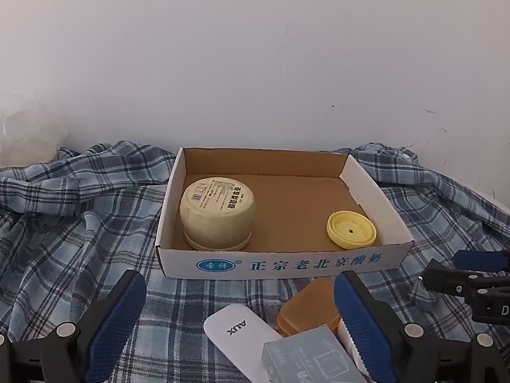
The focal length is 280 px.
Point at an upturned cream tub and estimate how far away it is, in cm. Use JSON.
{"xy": [217, 212], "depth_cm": 23.4}
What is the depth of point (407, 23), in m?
0.35
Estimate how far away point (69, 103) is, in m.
0.35
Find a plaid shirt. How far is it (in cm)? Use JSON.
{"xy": [17, 237], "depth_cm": 21.0}
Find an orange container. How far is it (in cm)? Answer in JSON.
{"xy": [310, 311], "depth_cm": 19.0}
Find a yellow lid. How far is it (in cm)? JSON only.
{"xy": [351, 228], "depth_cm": 29.3}
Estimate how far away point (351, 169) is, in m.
0.36
